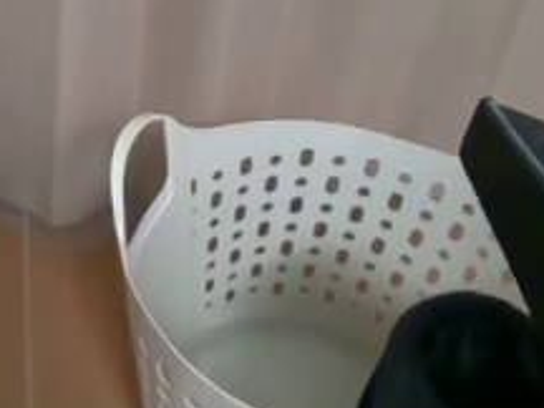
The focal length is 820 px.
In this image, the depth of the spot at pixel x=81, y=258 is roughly 1.122 meters.
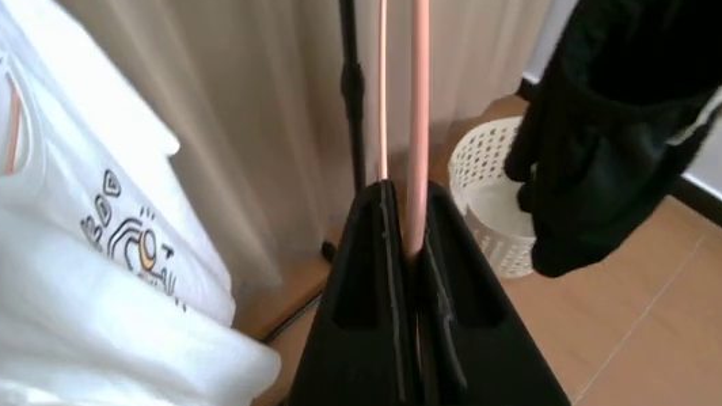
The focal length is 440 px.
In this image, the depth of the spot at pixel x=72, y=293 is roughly 0.336 meters.
